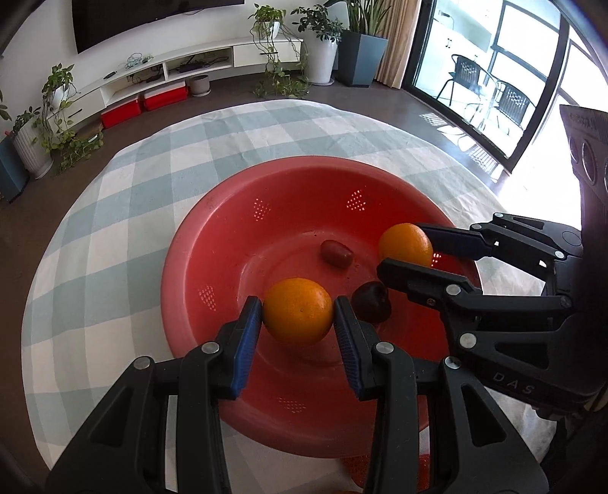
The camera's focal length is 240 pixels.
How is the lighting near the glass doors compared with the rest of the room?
It is much brighter near the glass doors, where daylight comes in.
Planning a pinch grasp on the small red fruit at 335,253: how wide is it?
approximately 1.8 cm
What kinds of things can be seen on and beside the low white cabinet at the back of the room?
Potted plants, red boxes and cables
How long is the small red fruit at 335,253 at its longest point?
approximately 2.7 cm
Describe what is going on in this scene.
Black grippers are holding orange fruits over a red bowl on a table with a checked cloth. Behind the table is a room with potted plants, a low white cabinet and a glass door leading to chairs outside.
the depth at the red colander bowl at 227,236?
approximately 15.6 cm
